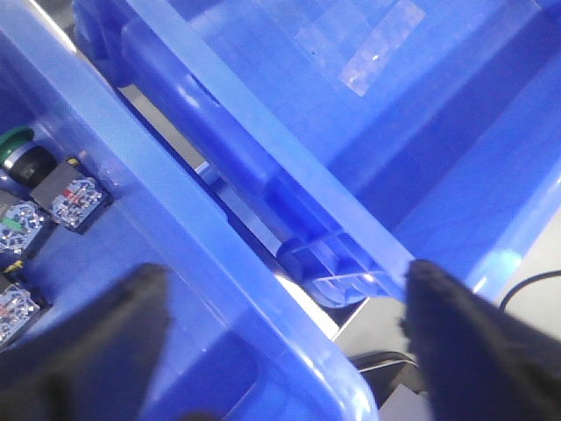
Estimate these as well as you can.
How far forward must the end effector still travel before its fingertips draw level with the green button located at (17, 145)?
Answer:
205 millimetres
In which direction and by how much should the end effector translate sideways to align with the green button located at (17, 145)?
Answer:
Left by 182 millimetres
